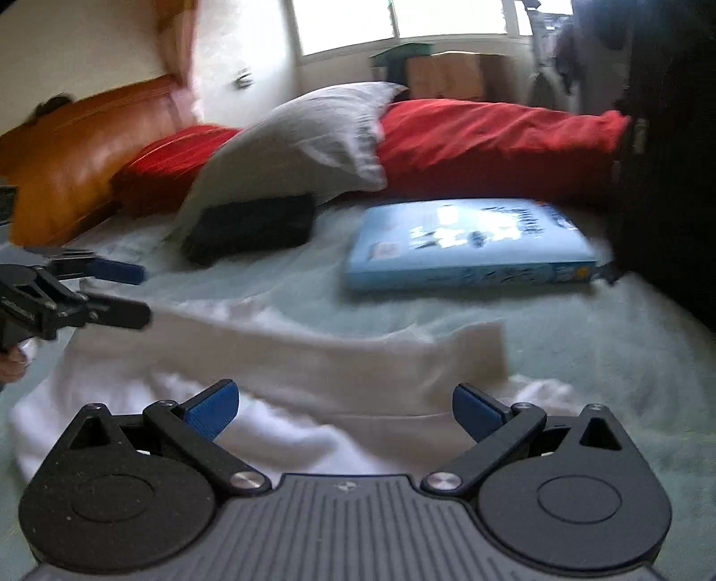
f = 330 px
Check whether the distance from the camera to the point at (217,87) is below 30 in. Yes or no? no
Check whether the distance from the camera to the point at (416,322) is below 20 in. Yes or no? yes
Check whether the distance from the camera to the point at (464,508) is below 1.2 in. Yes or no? no
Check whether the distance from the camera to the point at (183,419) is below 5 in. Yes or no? yes
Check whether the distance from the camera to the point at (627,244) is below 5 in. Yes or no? no
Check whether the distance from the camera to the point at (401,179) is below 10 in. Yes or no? no
